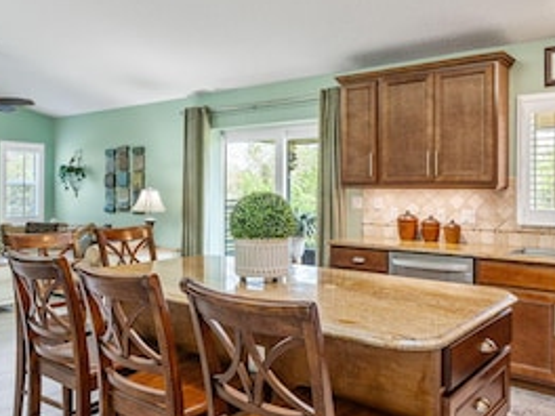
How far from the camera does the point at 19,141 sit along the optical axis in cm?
813

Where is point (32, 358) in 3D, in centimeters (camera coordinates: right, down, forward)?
(-113, 68, 244)

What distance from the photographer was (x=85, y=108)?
7.80 metres

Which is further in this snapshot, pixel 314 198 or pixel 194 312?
pixel 314 198

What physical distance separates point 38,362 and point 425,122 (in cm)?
321

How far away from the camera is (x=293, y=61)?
16.6 ft

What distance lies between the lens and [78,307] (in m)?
2.09

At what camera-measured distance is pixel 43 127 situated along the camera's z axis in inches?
333

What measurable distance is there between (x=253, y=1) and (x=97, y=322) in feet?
9.40

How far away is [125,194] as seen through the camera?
749 centimetres

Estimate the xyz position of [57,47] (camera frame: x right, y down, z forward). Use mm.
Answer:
(-2377, -1734, 5558)

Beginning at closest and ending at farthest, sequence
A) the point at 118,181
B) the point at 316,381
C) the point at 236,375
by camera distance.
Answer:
the point at 316,381 < the point at 236,375 < the point at 118,181

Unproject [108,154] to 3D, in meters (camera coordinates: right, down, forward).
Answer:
(-2.50, -0.80, 7.68)

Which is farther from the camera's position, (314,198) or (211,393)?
(314,198)

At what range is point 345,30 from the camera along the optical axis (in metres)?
4.29

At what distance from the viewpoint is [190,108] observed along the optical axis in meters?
6.37

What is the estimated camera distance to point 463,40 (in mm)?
4236

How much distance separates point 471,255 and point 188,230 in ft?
11.8

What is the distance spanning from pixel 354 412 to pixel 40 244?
2.77m

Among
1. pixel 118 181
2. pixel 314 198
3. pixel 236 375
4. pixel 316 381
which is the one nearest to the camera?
pixel 316 381

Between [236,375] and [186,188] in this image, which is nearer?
[236,375]

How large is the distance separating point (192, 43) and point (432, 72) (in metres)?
2.14

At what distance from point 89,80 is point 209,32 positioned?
2.56 meters
